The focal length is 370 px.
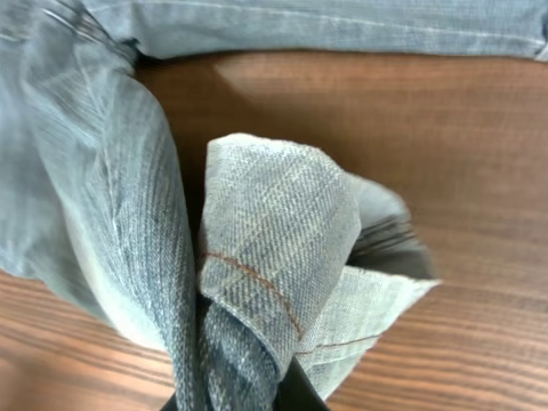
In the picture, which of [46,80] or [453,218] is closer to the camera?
[453,218]

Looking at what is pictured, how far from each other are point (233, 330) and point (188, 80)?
0.722 ft

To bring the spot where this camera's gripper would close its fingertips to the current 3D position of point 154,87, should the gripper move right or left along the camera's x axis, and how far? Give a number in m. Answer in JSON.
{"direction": "left", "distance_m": 0.082}

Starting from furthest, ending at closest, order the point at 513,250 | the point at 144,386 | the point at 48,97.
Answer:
1. the point at 144,386
2. the point at 48,97
3. the point at 513,250

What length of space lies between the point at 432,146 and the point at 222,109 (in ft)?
0.452

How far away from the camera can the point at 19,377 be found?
36.1 cm

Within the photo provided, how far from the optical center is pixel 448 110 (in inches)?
8.79

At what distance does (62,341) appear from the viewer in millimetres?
336

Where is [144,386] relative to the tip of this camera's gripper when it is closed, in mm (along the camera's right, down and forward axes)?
(-109, 126, 226)

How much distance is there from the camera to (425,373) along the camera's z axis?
0.841 feet

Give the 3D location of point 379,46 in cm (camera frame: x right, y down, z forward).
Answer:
(6.3, -9.5, 22.4)

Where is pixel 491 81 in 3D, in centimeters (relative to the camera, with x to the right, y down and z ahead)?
(12.2, -7.0, 21.5)

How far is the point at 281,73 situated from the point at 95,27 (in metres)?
0.137

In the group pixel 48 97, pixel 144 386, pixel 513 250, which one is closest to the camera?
pixel 513 250

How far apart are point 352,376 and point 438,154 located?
165mm

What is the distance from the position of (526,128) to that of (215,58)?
19.4 centimetres

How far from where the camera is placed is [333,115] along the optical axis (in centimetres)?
23.9

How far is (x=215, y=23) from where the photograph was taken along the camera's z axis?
0.772ft

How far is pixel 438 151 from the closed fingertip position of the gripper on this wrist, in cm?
18.3

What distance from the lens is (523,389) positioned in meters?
0.243

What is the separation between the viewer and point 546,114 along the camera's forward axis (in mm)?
212

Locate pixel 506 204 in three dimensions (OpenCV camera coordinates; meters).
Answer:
(0.136, 0.000, 0.225)

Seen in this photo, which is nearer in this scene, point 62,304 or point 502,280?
point 502,280

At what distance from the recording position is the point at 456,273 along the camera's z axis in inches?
9.44

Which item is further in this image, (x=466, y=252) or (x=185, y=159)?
(x=185, y=159)

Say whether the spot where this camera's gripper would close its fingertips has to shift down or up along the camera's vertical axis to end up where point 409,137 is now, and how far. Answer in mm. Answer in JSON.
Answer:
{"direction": "up", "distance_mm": 76}

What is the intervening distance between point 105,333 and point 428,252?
27.5 centimetres
